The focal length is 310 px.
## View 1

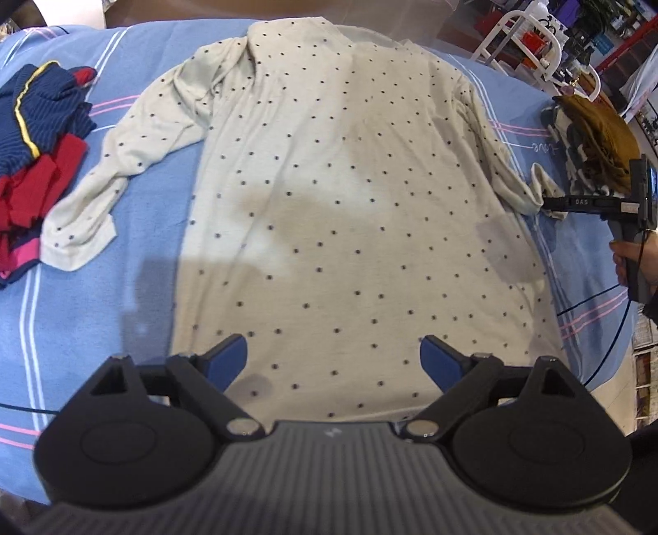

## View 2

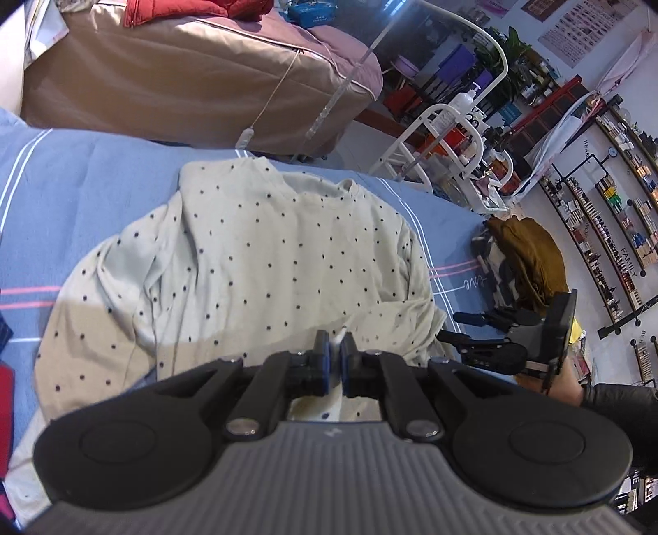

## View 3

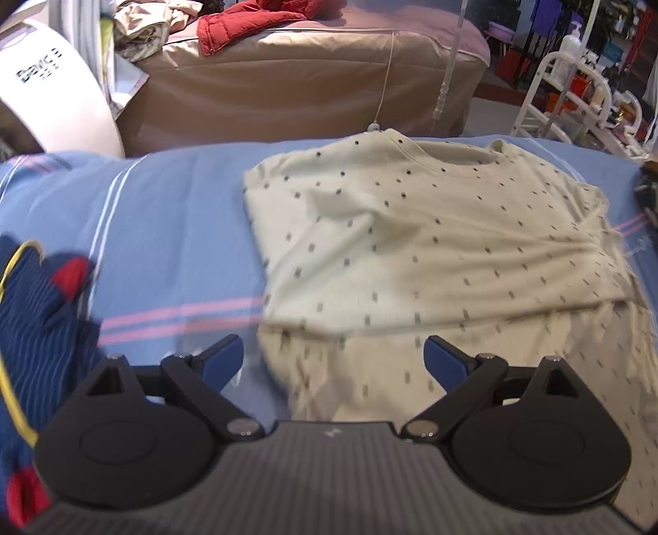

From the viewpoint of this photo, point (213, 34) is 65 cm away.
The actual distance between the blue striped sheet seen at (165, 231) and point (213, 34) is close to 78 cm.
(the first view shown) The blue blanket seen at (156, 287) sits 22 cm from the camera.
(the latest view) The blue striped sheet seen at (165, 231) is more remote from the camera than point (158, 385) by 17 cm.
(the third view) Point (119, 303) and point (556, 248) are 42 cm apart.
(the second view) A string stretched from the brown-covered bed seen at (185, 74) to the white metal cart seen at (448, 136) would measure 98 cm.
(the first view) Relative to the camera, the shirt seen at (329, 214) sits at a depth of 28 cm.
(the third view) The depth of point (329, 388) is 19 cm.
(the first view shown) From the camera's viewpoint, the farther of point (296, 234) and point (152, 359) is point (296, 234).
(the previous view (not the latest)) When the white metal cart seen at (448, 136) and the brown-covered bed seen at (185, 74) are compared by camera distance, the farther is the white metal cart.
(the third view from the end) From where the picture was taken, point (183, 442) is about 5 cm away.
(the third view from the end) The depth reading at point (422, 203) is 32 cm.
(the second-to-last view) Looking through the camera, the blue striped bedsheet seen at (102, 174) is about 25 cm away.
